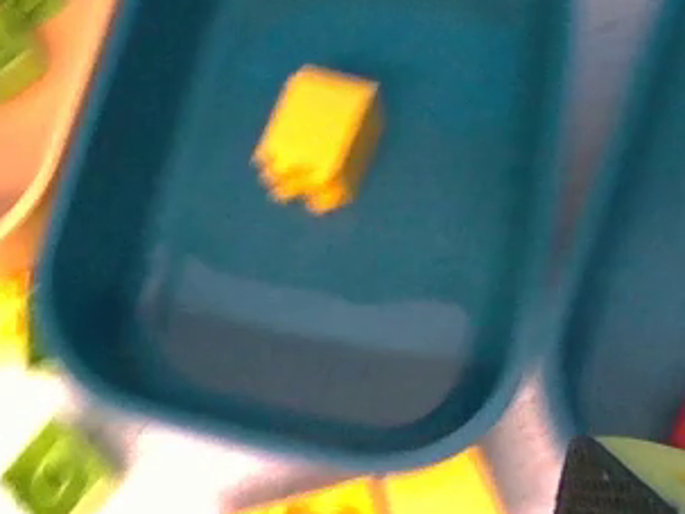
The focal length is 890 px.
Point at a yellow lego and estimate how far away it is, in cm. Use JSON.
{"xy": [315, 146], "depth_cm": 33.0}
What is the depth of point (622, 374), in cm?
30.4
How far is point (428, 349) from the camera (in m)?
0.32
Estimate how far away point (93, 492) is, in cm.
31.1
